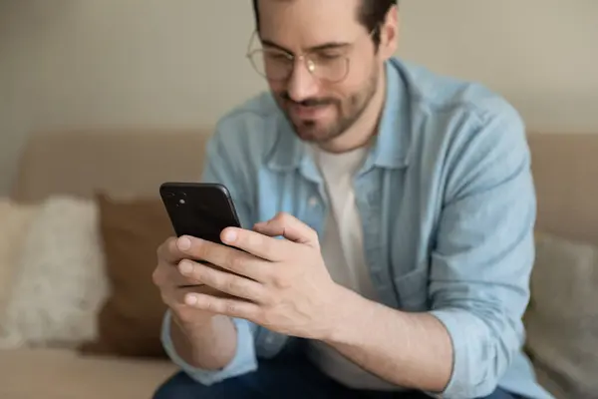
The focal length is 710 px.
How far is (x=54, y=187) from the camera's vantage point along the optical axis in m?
1.81

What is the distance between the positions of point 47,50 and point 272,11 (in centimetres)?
124

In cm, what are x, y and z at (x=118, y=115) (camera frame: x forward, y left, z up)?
(203, 52, 24)

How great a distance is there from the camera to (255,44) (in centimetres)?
177

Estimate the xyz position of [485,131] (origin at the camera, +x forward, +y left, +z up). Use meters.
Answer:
(1.04, -0.28, 0.10)

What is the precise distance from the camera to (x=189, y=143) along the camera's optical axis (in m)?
1.71

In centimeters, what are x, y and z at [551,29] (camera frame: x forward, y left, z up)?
(159, -57, 38)

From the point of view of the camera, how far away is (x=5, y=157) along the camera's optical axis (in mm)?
2209

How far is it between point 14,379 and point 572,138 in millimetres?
1227

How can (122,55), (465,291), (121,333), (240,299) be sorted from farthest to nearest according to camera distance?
(122,55) > (121,333) > (465,291) > (240,299)

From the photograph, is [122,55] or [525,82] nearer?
[525,82]

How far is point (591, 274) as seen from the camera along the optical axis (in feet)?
4.03

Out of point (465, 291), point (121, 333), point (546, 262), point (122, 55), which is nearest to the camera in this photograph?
point (465, 291)

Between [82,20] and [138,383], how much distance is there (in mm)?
1081

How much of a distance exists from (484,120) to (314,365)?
19.2 inches

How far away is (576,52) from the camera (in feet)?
5.20

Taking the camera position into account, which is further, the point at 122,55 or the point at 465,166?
the point at 122,55

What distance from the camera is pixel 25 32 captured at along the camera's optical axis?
2.07 metres

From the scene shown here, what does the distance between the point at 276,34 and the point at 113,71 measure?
3.54 ft

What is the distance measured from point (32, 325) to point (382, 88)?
98 cm

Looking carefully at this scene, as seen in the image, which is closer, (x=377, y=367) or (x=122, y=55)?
(x=377, y=367)

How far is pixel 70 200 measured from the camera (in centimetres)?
170

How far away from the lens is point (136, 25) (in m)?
1.94
